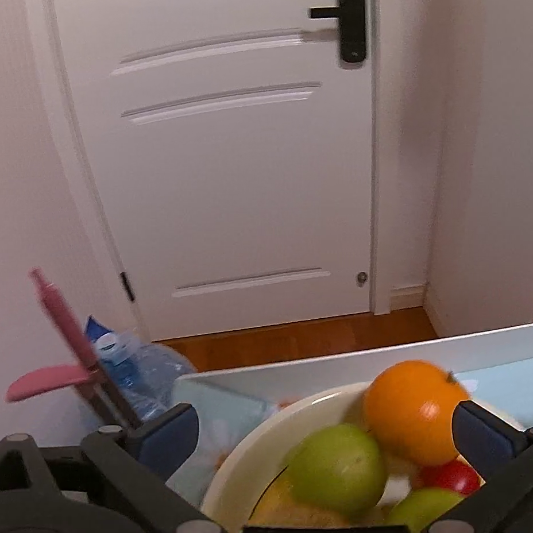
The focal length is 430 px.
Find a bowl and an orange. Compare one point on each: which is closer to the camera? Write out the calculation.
Bowl: at (244, 458), depth ≈ 22.5 cm
Orange: at (414, 410), depth ≈ 20.0 cm
Depths: 20.0 < 22.5
Closer: orange
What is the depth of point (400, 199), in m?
1.18
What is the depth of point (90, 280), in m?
1.08
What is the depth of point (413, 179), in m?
1.14
